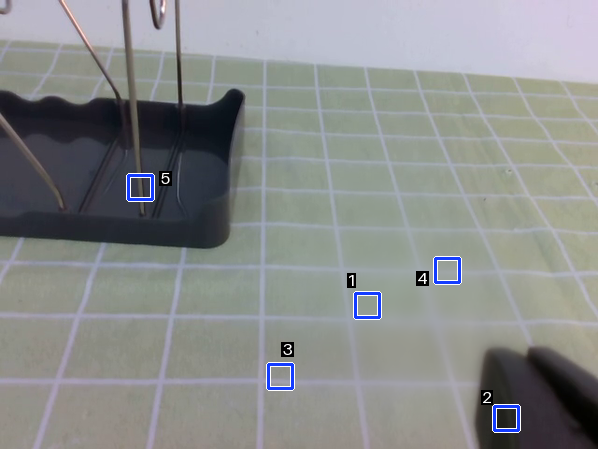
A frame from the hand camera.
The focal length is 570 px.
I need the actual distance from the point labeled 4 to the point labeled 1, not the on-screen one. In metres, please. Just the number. 0.06
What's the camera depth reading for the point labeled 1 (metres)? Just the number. 0.34
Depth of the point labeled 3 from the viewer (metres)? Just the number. 0.29
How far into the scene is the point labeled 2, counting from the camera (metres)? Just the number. 0.10
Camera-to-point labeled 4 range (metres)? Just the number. 0.36
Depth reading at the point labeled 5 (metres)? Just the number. 0.39
